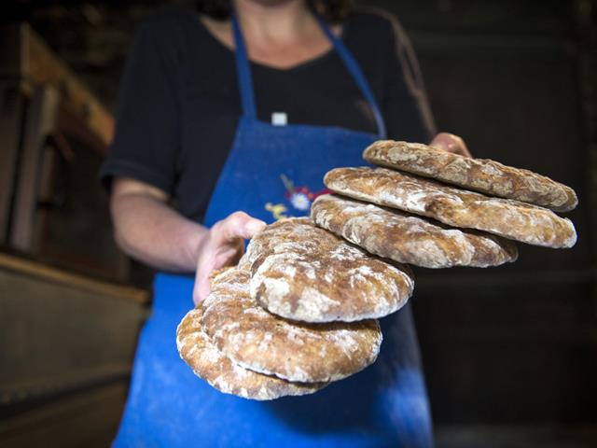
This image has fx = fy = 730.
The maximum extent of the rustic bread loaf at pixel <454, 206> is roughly 20 cm.
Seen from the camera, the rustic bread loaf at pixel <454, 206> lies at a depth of 56 cm.
